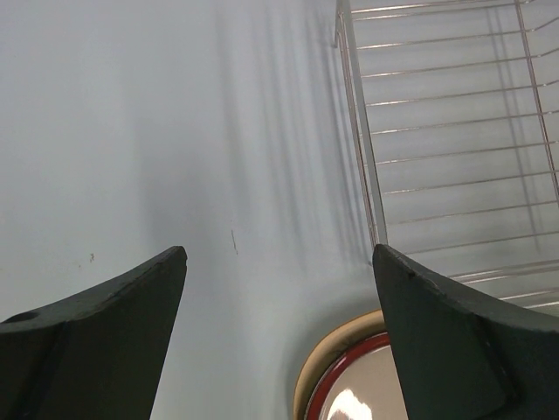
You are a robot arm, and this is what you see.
the dish rack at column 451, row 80 fingertip range	32.7 centimetres
